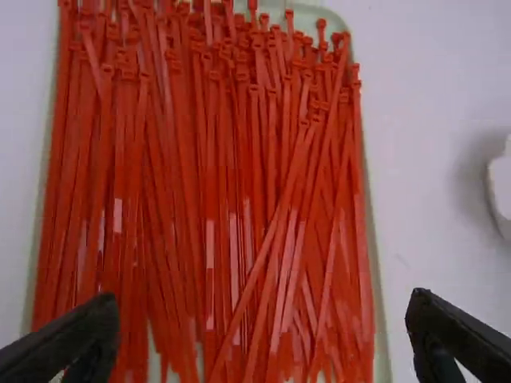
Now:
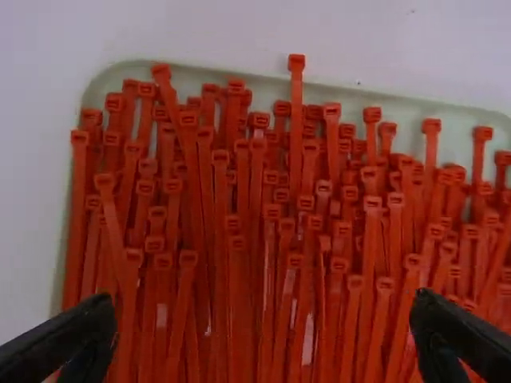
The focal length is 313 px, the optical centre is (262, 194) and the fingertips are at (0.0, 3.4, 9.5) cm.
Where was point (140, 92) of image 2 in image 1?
out of view
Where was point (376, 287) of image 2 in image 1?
[267, 92]
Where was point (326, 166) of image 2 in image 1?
[228, 32]
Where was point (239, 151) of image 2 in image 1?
[173, 20]
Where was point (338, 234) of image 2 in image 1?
[239, 62]
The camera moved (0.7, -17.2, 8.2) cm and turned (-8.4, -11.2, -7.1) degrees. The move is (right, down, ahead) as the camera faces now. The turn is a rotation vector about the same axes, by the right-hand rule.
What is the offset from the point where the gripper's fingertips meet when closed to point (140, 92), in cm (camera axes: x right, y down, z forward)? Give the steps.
Match in image 1: out of view, so can't triangulate
Depth by eye ≈ 16.7 cm
Right of the camera = (x − centre x) × depth / focal length = (140 − 262) × 16.7 / 313 = -6.5 cm
Down from the camera = (y − centre y) × depth / focal length = (92 − 194) × 16.7 / 313 = -5.4 cm
Offset = (right, down, depth) − fingertips = (-6.5, -5.4, 16.7) − (0.0, 3.4, 9.5) = (-6.5, -8.8, 7.2) cm
Between the fingers? no
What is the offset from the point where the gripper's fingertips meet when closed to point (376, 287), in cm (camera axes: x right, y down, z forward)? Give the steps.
Match in image 1: (267, 92)
Lens distortion: small
Without the rotation = (267, 92) rotated by (8.4, 11.2, 7.1) degrees = (348, 40)
Disparity in y = 40 − 287 = -247 px
Pixels from centre = 40 − 194 = -154 px
Depth = (focal length × move down − pixels from centre × move ahead) / disparity = (313 × (-17.2) − (-154) × 8.2) / (-247) = (-5383.6 − (-1262.8)) / (-247) = -4120.8 / (-247) = 16.7 cm
Right of the camera = (x − centre x) × depth / focal length = (376 − 262) × 16.7 / 313 = 6.1 cm
Down from the camera = (y − centre y) × depth / focal length = (287 − 194) × 16.7 / 313 = 5.0 cm
Offset = (right, down, depth) − fingertips = (6.1, 5.0, 16.7) − (0.0, 3.4, 9.5) = (6.1, 1.6, 7.2) cm
Between the fingers? no
